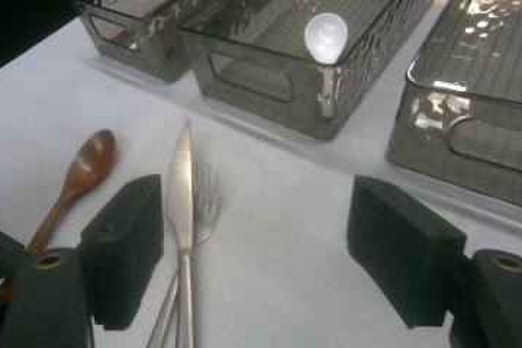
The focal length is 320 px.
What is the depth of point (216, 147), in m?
0.287
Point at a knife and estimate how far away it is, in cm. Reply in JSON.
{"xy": [179, 203], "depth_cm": 24.0}
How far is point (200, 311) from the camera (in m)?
0.205
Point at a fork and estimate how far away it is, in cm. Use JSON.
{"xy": [205, 174], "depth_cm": 27.1}
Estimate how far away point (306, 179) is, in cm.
24.9
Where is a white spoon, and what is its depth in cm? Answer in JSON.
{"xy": [326, 26], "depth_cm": 32.5}
